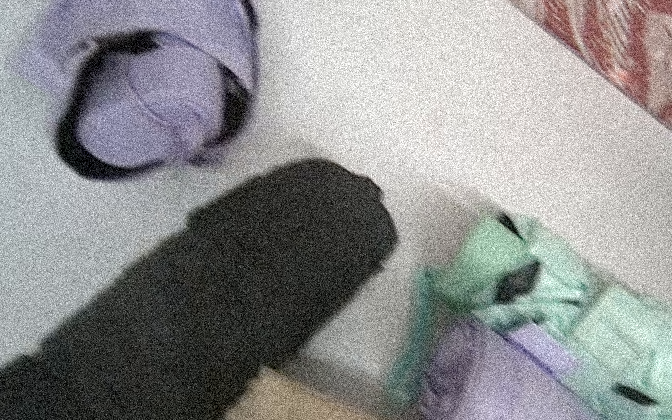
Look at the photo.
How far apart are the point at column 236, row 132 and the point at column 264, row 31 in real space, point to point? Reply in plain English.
10.7 cm or so.
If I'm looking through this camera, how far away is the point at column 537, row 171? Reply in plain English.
35.1 cm, roughly.
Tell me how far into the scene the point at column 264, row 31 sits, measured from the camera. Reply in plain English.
Roughly 33.0 cm from the viewpoint.
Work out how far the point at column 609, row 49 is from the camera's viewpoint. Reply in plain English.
Estimated at 46.1 cm.
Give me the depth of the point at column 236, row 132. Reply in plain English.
I'd estimate 24.2 cm.
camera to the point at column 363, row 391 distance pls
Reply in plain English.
That's 24.1 cm.
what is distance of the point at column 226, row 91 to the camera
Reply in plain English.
It's roughly 23.4 cm from the lens.
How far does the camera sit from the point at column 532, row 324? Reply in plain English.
It's about 22.3 cm away.
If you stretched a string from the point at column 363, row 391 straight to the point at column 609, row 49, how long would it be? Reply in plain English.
~36.7 cm
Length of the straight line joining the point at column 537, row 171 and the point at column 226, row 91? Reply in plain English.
Roughly 20.8 cm in a straight line.
